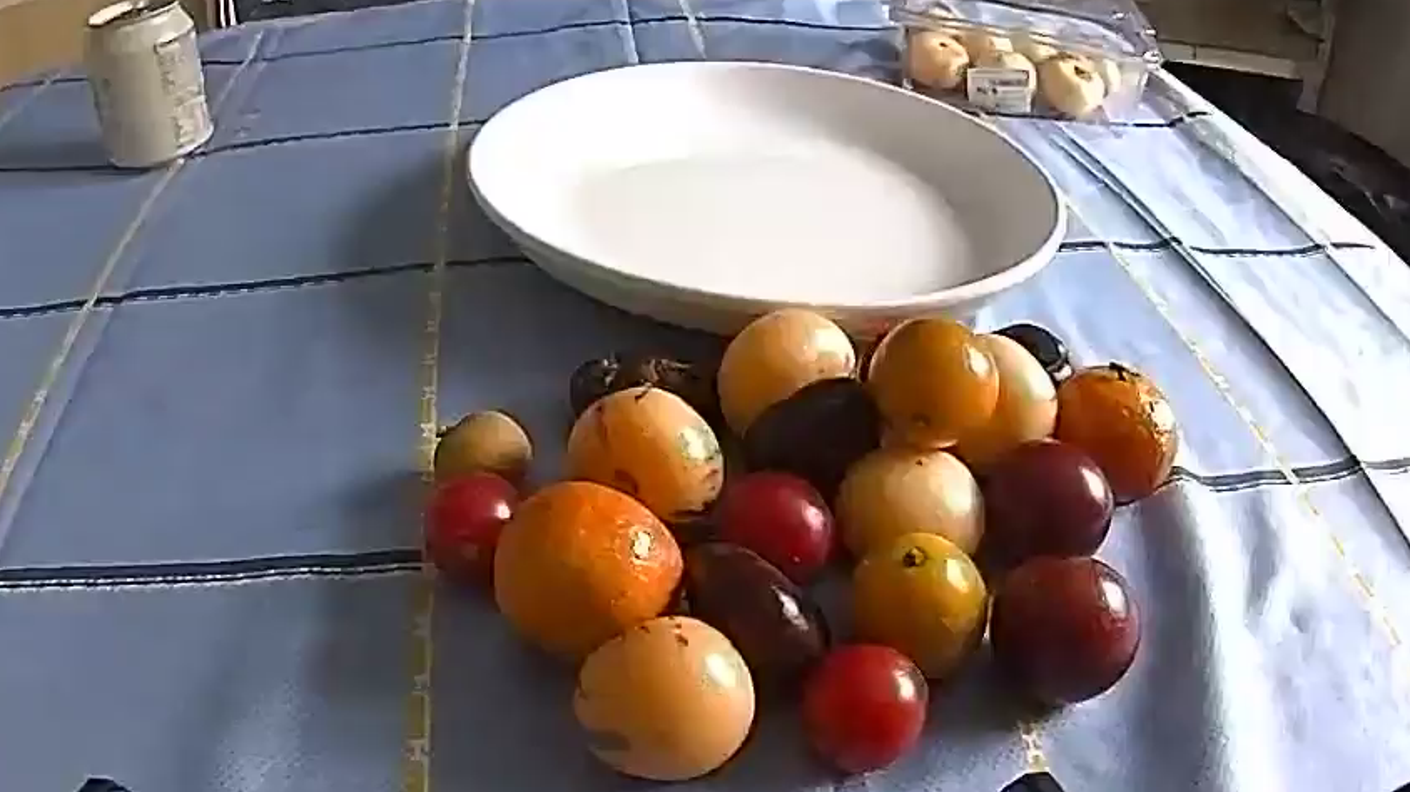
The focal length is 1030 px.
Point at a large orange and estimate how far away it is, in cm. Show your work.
Position in the image: (582, 558)
Opposite edges: (519, 630), (643, 506)
Apparent size = √((643 - 519)² + (630 - 506)²) = 175 px
True size ≈ 4.3 cm
Depth = focal length · true size / apparent size = 1030 · 4.3 / 175 = 25.3 cm
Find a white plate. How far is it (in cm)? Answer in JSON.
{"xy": [712, 189], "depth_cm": 46.3}
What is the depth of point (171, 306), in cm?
40.8
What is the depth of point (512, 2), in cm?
71.1
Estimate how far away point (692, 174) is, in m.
0.472
